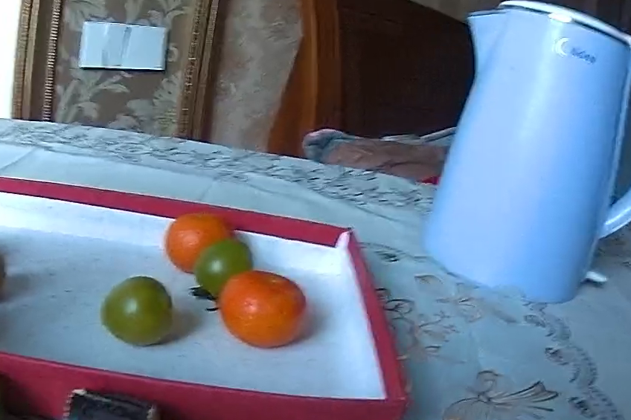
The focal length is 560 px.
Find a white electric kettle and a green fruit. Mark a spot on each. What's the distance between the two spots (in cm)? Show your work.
White electric kettle: at (520, 214), depth ≈ 40.3 cm
Green fruit: at (135, 311), depth ≈ 25.0 cm
Offset in the image plane ≈ 26.0 cm
Depth offset = 40.3 - 25.0 = 15.3 cm
Distance = √(offset in the image plane² + depth offset²) = √(26.0² + 15.3²) = 30.2 cm
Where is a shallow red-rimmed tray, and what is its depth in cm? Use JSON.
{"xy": [346, 351], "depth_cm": 29.4}
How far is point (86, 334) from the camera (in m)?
0.27
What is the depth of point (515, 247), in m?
0.41
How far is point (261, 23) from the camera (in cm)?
119.6
